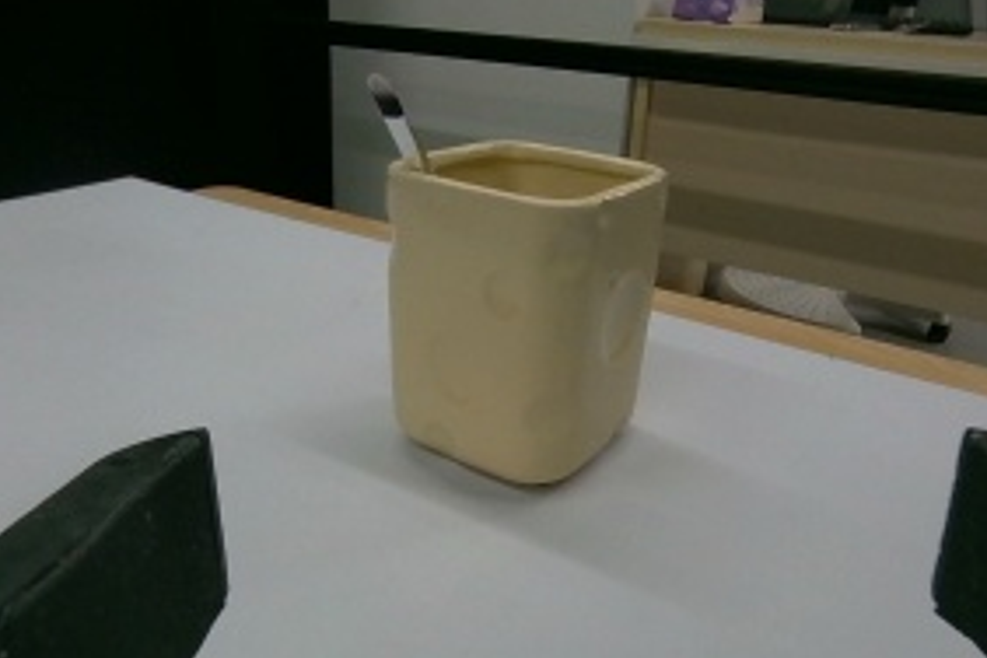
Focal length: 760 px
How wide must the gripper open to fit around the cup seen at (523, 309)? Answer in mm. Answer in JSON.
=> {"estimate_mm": 96}
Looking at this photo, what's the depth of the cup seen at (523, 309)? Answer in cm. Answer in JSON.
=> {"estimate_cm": 24.3}
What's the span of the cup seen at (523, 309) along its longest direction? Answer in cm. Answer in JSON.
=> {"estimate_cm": 13.5}
